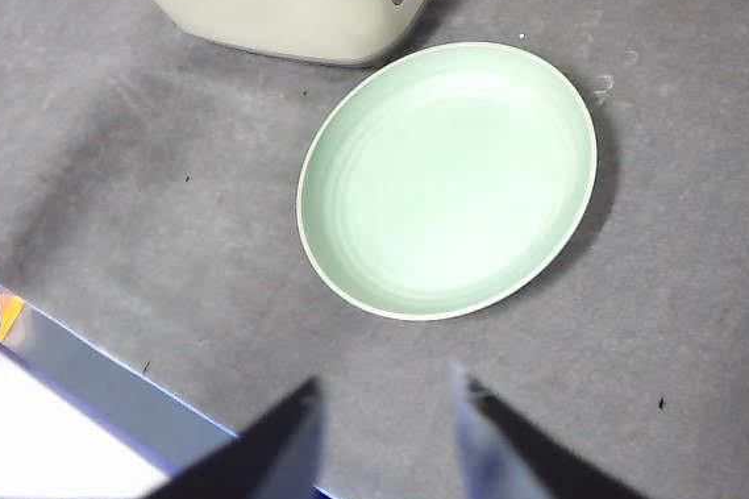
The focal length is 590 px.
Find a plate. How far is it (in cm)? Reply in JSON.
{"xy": [449, 178], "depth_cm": 39.3}
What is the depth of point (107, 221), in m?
0.51
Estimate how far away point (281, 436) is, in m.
0.10
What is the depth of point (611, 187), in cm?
35.8
